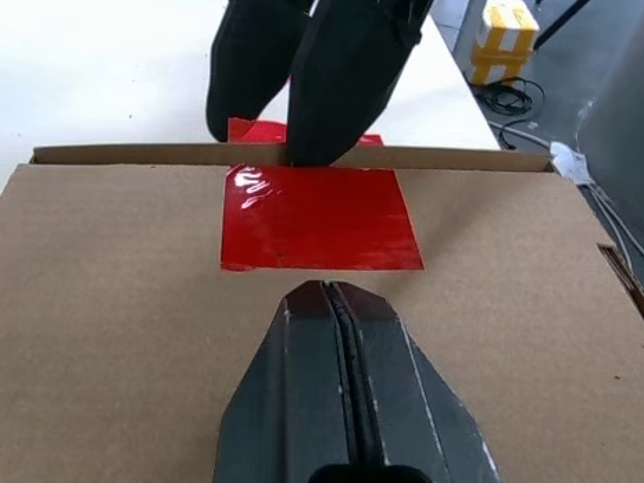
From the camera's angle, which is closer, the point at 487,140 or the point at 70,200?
the point at 70,200

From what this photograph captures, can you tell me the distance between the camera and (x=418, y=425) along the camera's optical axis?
60mm

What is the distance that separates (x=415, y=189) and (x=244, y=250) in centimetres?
4.7

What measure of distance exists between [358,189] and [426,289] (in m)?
0.034

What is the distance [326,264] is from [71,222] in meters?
0.057

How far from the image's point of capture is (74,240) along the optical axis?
4.50 inches

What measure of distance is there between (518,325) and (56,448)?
0.085 m

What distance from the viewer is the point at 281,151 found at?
14.0cm

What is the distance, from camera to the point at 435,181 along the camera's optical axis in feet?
0.459

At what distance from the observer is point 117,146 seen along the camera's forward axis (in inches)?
5.27

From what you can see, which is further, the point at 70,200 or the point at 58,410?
the point at 70,200

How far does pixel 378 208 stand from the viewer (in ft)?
0.428

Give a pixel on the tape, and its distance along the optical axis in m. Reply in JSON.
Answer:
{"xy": [322, 221], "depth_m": 0.125}

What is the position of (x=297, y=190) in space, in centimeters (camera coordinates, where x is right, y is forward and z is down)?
(-0.6, 13.2, -1.2)

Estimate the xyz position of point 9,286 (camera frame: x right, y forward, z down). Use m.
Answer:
(-0.062, 0.104, 0.009)

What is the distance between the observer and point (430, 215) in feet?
0.428

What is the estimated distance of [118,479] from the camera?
78 millimetres

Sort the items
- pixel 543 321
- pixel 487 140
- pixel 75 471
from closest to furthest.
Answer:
pixel 75 471 → pixel 543 321 → pixel 487 140
